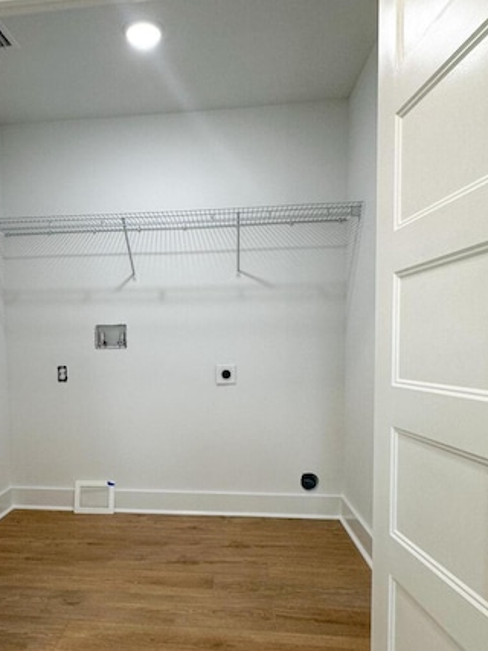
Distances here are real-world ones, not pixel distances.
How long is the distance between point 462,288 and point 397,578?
2.32 feet

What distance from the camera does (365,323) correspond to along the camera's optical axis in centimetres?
268

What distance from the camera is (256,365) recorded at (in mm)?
3146

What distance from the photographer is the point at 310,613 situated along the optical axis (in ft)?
6.47

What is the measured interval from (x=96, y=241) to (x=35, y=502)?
68.0 inches

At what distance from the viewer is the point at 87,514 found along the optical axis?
297 cm

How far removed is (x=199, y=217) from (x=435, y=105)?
79.7 inches

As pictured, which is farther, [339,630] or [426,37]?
[339,630]

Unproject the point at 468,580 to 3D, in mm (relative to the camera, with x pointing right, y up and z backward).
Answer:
(403, -478, -981)

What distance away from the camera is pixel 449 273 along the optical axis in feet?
3.68

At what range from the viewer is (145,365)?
10.2 feet

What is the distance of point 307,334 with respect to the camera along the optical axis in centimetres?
316

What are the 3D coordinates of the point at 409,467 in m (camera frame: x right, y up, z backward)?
(0.37, -0.34, -1.23)

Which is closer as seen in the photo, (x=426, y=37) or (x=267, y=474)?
(x=426, y=37)

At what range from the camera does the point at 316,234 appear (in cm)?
317

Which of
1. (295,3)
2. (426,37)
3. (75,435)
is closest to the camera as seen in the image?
(426,37)

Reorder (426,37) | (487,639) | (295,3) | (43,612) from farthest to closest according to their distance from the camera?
(295,3), (43,612), (426,37), (487,639)

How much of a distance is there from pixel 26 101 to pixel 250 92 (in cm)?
126

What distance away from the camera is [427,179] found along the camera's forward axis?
1.22 m

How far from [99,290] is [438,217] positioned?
2.35m

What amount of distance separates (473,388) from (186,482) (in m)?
2.39

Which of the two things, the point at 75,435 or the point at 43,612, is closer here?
the point at 43,612

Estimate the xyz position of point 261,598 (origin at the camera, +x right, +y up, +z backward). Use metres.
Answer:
(0.06, -1.15, -2.06)
